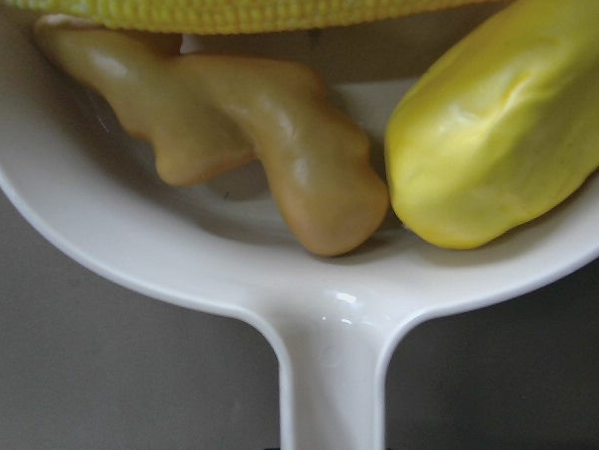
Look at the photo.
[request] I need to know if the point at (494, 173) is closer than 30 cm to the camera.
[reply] Yes.
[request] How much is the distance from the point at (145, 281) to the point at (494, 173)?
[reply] Straight line: 11.2 cm.
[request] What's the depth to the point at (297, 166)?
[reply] I'd say 15.7 cm.
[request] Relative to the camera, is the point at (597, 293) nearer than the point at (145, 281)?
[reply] No.
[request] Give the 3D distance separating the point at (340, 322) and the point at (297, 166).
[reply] It comes to 5.4 cm.
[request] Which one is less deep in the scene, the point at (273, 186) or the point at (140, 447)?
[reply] That would be the point at (273, 186).
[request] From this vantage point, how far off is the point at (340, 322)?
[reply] Somewhere near 14.6 cm.
